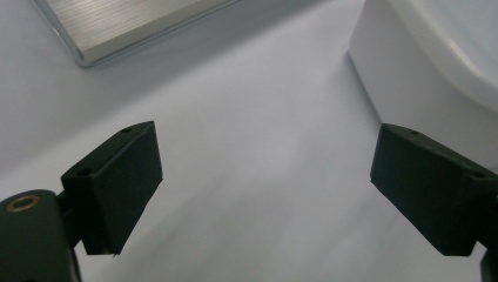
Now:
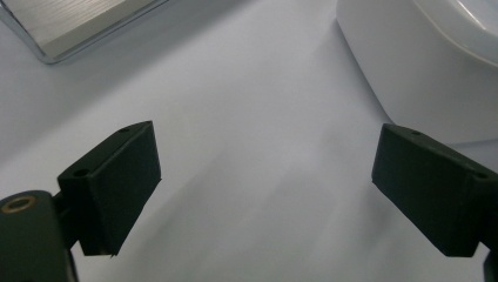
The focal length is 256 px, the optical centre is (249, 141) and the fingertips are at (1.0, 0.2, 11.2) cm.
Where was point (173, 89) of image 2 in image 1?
[198, 101]
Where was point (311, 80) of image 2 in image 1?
[323, 103]
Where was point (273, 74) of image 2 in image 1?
[288, 95]
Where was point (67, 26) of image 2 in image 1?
[106, 35]
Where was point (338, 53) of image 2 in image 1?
[348, 81]
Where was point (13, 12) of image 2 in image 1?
[58, 17]
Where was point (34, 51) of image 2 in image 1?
[74, 55]
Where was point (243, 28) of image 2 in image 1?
[264, 51]
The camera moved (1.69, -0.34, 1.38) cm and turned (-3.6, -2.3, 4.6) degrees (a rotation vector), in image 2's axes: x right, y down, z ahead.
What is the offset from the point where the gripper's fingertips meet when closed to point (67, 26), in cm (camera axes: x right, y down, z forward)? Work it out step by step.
Same point in image 1: (106, 35)
Lens distortion: small
With the camera's turn undone = (106, 35) rotated by (3.6, 2.3, -4.6) degrees = (107, 30)
Disparity in x = 107 - 67 = 40 px
Pixels from centre = 107 - 249 = -142 px
Depth = (focal length * move right - pixels from centre * move ahead) / disparity = (256 * 1.69 - (-142) * 1.38) / 40 = (432.64 - (-195.96)) / 40 = 628.6 / 40 = 15.7 cm
Right of the camera = (x - centre x) * depth / focal length = (67 - 249) * 15.7 / 256 = -11.2 cm
Down from the camera = (y - centre y) * depth / focal length = (26 - 141) * 15.7 / 256 = -7.1 cm
Offset = (right, down, depth) - fingertips = (-11.2, -7.1, 15.7) - (1.0, 0.2, 11.2) = (-12.2, -7.3, 4.5) cm
Between the fingers? no
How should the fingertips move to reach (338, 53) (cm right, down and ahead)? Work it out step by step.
Same point in image 1: (348, 81)
Lens distortion: small
With the camera's turn undone = (348, 81) rotated by (3.6, 2.3, -4.6) degrees = (356, 54)
Disparity in x = 356 - 338 = 18 px
Pixels from centre = 356 - 249 = 107 px
Depth = (focal length * move right - pixels from centre * move ahead) / disparity = (256 * 1.69 - 107 * 1.38) / 18 = (432.64 - 147.66) / 18 = 284.98 / 18 = 15.8 cm
Right of the camera = (x - centre x) * depth / focal length = (338 - 249) * 15.8 / 256 = 5.5 cm
Down from the camera = (y - centre y) * depth / focal length = (53 - 141) * 15.8 / 256 = -5.4 cm
Offset = (right, down, depth) - fingertips = (5.5, -5.4, 15.8) - (1.0, 0.2, 11.2) = (4.5, -5.6, 4.6) cm
Between the fingers? no
